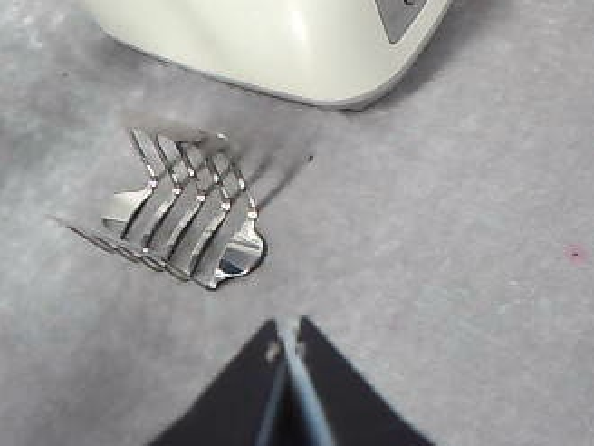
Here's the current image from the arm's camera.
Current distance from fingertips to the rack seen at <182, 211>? roughly 0.370 m
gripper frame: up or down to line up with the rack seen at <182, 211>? down
